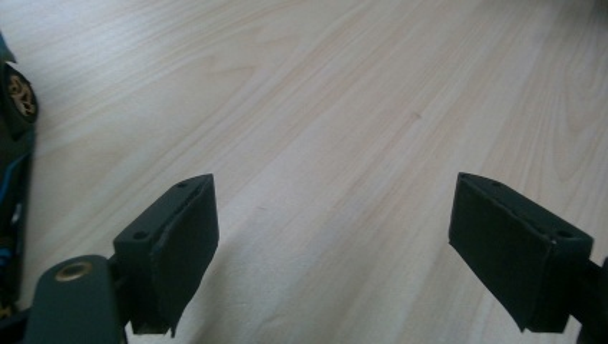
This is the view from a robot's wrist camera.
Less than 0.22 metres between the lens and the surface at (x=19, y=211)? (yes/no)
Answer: Yes.
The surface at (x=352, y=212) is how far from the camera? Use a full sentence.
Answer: In this image, the depth of the surface at (x=352, y=212) is roughly 0.136 metres.
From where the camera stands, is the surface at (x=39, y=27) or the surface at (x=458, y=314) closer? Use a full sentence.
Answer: Between the surface at (x=39, y=27) and the surface at (x=458, y=314), the lens is nearest to the surface at (x=458, y=314).
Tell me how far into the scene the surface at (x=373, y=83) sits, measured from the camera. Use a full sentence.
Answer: Measured from the camera, the surface at (x=373, y=83) is 0.181 metres away.
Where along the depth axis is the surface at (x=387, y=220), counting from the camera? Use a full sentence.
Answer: The camera is separated from the surface at (x=387, y=220) by 0.137 metres.
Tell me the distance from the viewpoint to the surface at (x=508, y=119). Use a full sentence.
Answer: From the lens, the surface at (x=508, y=119) is about 0.182 metres away.
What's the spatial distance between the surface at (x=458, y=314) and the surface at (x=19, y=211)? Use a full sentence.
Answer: The distance from the surface at (x=458, y=314) to the surface at (x=19, y=211) is 0.169 metres.
